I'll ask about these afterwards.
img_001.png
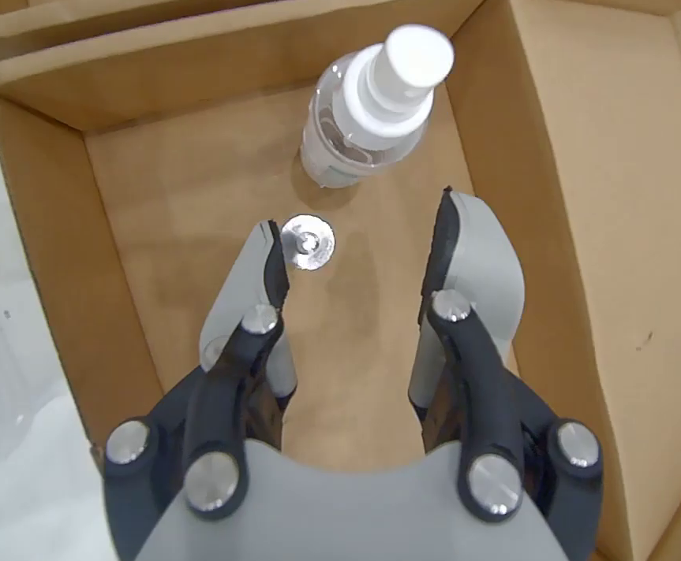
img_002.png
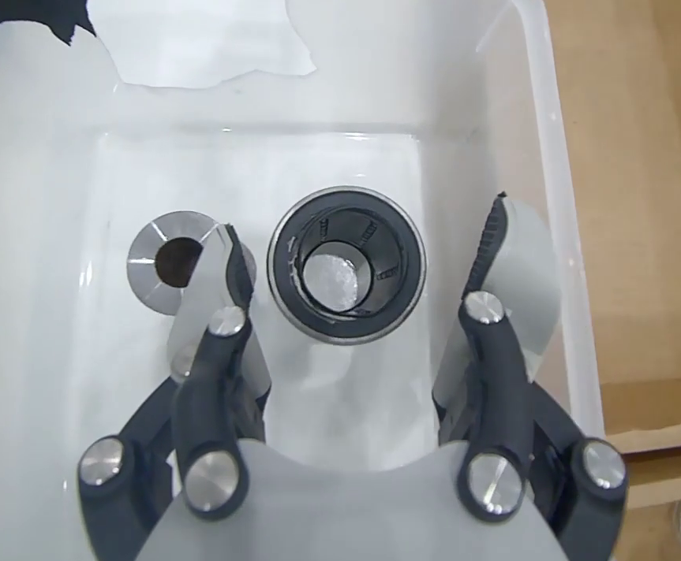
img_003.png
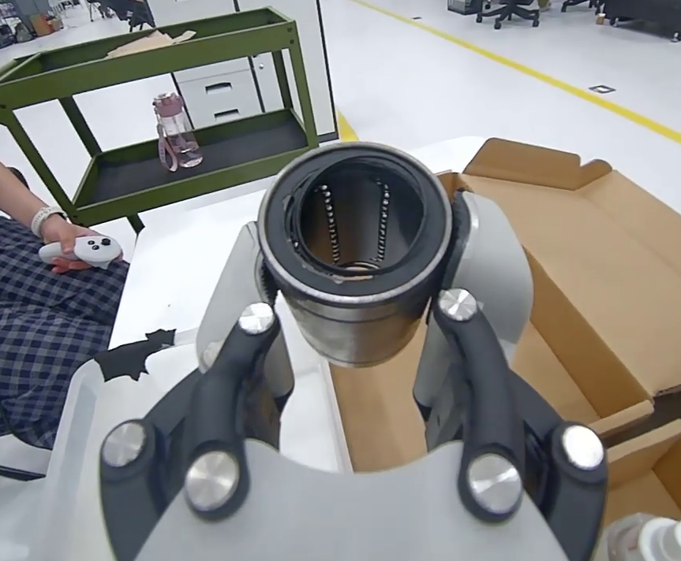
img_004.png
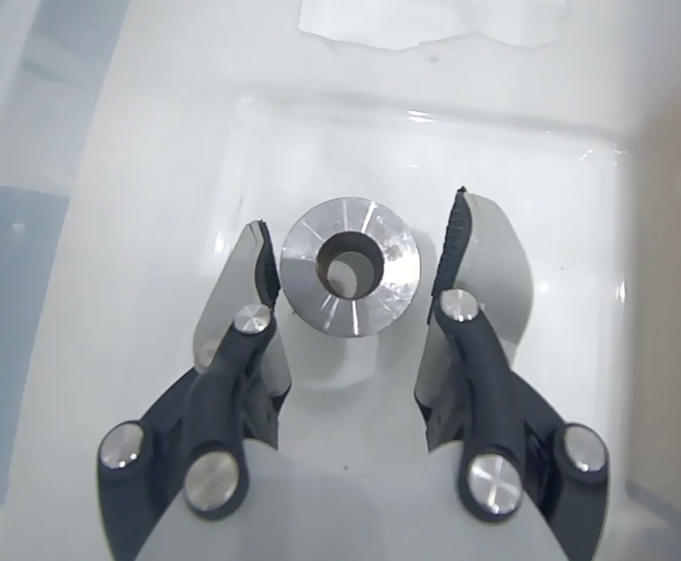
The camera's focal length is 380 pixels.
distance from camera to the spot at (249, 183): 157 mm.
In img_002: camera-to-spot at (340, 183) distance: 196 mm.
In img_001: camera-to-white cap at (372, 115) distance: 96 mm.
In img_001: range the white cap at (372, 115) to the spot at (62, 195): 147 mm.
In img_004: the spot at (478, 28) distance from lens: 101 mm.
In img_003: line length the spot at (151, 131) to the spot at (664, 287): 2831 mm.
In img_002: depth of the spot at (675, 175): 202 mm.
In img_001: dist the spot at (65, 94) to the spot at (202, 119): 63 mm.
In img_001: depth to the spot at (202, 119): 198 mm.
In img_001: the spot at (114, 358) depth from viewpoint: 181 mm.
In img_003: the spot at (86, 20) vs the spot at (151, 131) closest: The spot at (151, 131).
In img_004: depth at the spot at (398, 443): 152 mm.
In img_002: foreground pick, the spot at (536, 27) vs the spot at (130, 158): The spot at (536, 27).
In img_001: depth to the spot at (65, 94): 149 mm.
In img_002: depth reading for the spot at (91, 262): 190 mm.
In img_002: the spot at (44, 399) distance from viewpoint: 184 mm.
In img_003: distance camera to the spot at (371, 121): 2149 mm.
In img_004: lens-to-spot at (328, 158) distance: 156 mm.
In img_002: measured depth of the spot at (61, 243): 187 mm.
